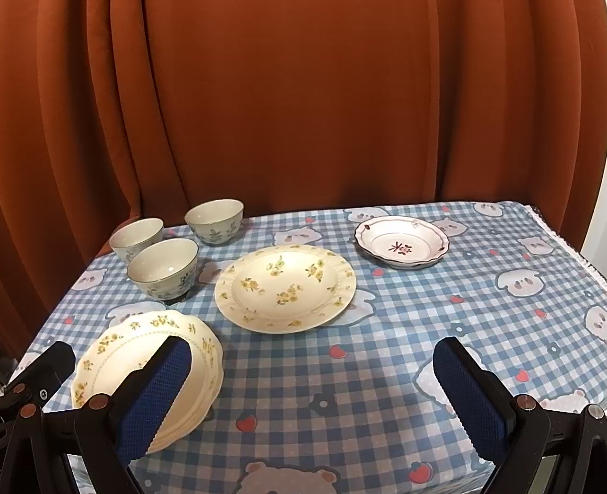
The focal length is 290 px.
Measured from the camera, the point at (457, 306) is 379 mm away.
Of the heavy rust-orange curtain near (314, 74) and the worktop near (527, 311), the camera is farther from the heavy rust-orange curtain.
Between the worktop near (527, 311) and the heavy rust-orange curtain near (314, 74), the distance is 575 mm.
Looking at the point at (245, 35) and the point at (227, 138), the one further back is the point at (227, 138).
